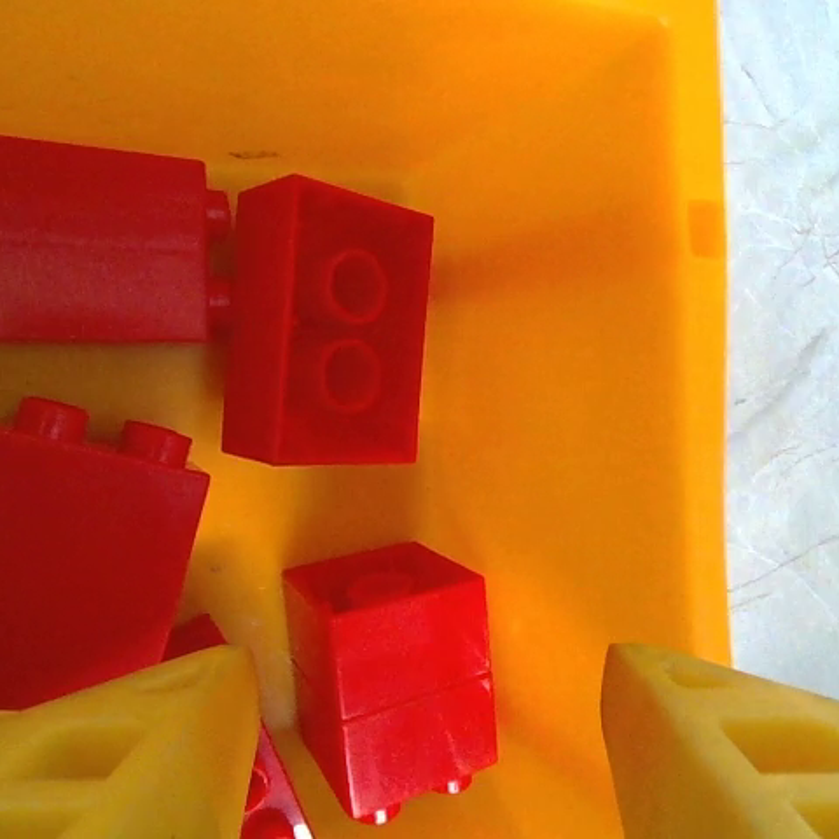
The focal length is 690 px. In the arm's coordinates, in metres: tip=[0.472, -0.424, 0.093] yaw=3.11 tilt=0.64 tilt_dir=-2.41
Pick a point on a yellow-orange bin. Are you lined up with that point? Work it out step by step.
Yellow-orange bin: pixel (626, 263)
Spot straight below the gripper: (347, 621)
Offset right in the image ≈ 0.028 m
Offset up in the image ≈ 0.058 m
Image right, in the arm's axes = (cos(yaw), sin(yaw)) = (cos(3.11), sin(3.11)) = (-1.000, 0.032)
Image up, in the arm's axes = (-sin(yaw), cos(yaw)) = (-0.032, -1.000)
Move = offset right × image right + offset up × image up = 0.028 × (-1.000, 0.032) + 0.058 × (-0.032, -1.000) = (-0.030, -0.057) m
Goal = tip + move = (0.472, -0.424) + (-0.030, -0.057) = (0.442, -0.481) m
Length of the move = √((-0.030)² + (-0.057)²) = 0.064 m
Lined up (within 0.02 m)? 0.064 ≥ 0.02, so no
